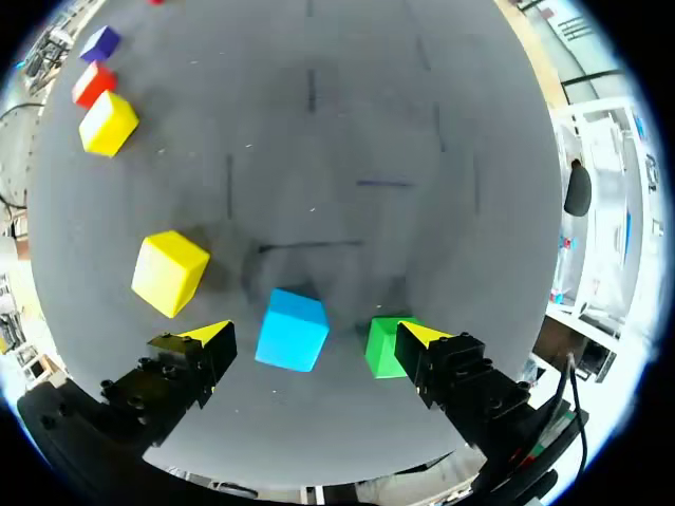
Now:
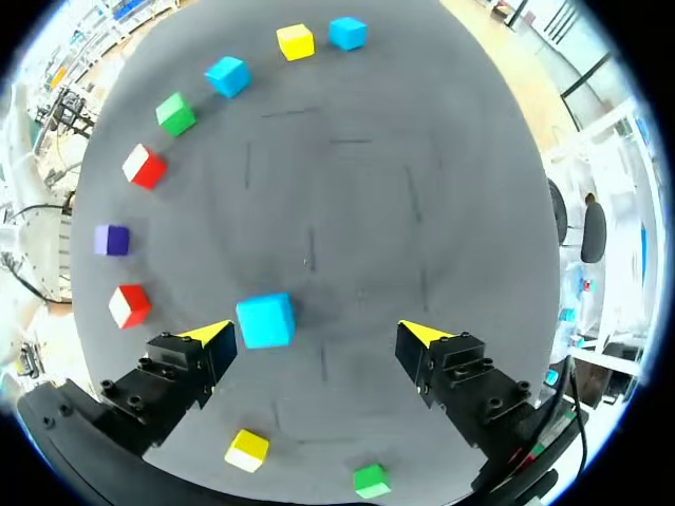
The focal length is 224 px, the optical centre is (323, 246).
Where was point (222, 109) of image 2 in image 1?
out of view
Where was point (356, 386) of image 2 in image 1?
[353, 123]
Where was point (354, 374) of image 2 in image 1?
[350, 105]
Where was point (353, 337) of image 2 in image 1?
[348, 63]
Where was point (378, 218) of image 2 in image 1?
[371, 0]
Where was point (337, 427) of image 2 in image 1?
[324, 205]
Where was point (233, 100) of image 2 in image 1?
out of view
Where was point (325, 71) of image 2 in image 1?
out of view
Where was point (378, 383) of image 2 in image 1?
[384, 127]
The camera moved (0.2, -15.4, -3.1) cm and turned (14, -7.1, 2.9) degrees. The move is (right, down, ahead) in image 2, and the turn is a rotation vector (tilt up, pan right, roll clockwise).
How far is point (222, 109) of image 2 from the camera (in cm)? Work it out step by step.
In image 1: out of view, so can't triangulate
Estimated depth ~ 17.2 cm
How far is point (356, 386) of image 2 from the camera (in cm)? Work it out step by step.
In image 1: (353, 123)
Lens distortion: too large to triangulate
Estimated depth ~ 15.3 cm
